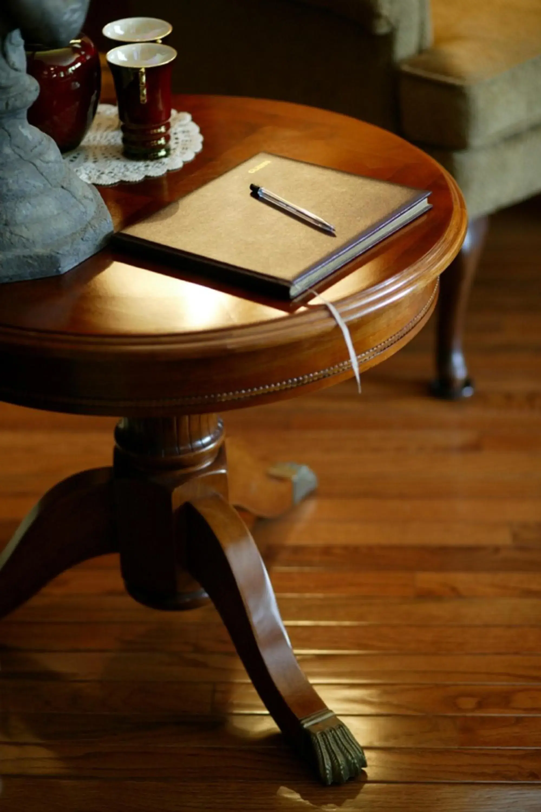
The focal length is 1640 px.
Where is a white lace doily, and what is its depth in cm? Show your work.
Position in the image: (111, 157)
Endpoints: (64, 157), (202, 141)
Size in pixels = sqrt((202 - 64)**2 + (157 - 141)**2) = 139 px
Physical size ~ 17.9 cm
Depth = focal length * physical size / size in pixels = 1640 * 17.9 / 139 = 211.2 cm
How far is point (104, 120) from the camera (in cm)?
220.1
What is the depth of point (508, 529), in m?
2.485
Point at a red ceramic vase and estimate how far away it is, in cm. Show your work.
Position in the image: (65, 90)
Endpoints: (61, 151), (71, 40)
Size in pixels = sqrt((71 - 61)**2 + (151 - 40)**2) = 111 px
Physical size ~ 13.9 cm
Depth = focal length * physical size / size in pixels = 1640 * 13.9 / 111 = 205.4 cm
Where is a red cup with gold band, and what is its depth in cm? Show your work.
Position in the image: (144, 97)
Endpoints: (140, 42), (147, 160)
Size in pixels = sqrt((147 - 140)**2 + (160 - 42)**2) = 118 px
Physical size ~ 14.9 cm
Depth = focal length * physical size / size in pixels = 1640 * 14.9 / 118 = 207.1 cm
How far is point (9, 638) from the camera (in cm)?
230.5
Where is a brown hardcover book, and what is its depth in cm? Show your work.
Position in the image: (271, 231)
Endpoints: (115, 238), (430, 206)
Size in pixels = sqrt((430 - 115)**2 + (238 - 206)**2) = 317 px
Physical size ~ 36.5 cm
Depth = focal length * physical size / size in pixels = 1640 * 36.5 / 317 = 188.8 cm
